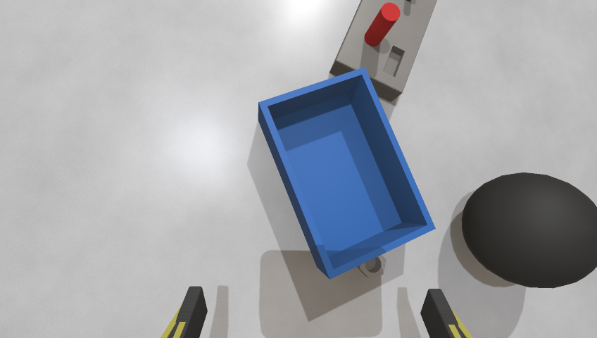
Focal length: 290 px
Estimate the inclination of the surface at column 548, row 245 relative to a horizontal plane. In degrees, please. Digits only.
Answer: 37
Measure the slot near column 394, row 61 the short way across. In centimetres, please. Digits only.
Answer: 1
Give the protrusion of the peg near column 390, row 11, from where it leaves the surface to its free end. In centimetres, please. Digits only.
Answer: 3
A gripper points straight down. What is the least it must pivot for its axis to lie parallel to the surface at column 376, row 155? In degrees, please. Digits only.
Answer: 1
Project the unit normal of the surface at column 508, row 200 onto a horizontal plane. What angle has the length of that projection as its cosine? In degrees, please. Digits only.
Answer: 27
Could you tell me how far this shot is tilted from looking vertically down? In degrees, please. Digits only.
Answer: 12
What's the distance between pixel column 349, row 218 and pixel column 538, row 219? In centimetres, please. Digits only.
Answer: 10
